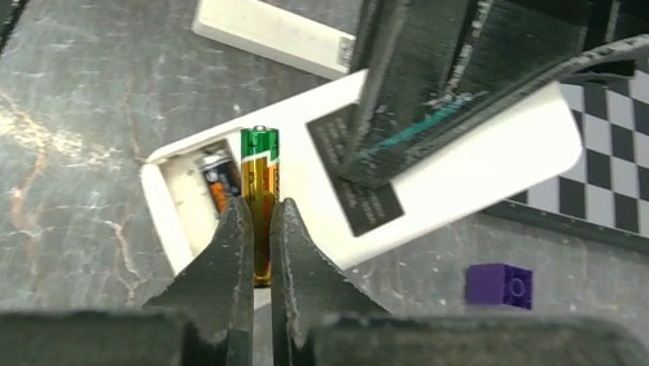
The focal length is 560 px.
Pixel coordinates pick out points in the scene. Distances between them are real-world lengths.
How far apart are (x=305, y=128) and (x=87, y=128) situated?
244 millimetres

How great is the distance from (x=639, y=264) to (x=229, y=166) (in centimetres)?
54.8

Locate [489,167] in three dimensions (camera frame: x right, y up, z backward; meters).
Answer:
(0.050, 0.005, -0.177)

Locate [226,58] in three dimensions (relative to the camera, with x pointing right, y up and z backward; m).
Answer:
(-0.075, 0.094, -0.414)

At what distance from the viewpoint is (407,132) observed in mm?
164

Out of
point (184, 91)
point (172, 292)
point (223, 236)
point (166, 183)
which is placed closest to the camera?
point (172, 292)

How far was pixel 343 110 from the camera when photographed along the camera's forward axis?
168 millimetres

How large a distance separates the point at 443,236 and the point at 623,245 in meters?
0.195

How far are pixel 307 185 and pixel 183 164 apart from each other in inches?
1.47

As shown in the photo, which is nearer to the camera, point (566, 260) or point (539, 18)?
point (539, 18)

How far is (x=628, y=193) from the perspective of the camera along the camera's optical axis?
570 millimetres

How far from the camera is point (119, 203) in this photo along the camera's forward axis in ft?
1.178

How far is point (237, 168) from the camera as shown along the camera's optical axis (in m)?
0.165

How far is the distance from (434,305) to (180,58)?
0.276 meters

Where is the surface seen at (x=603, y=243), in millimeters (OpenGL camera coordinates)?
(266, -57, -569)

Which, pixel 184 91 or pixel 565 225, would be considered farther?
pixel 565 225

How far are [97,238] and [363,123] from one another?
249 mm

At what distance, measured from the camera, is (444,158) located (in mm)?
174

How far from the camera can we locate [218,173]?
0.164 m

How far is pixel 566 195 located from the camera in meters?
0.528

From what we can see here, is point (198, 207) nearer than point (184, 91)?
Yes

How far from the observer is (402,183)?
0.171 metres

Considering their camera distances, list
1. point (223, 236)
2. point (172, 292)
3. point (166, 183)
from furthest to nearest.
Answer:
point (166, 183) > point (223, 236) > point (172, 292)
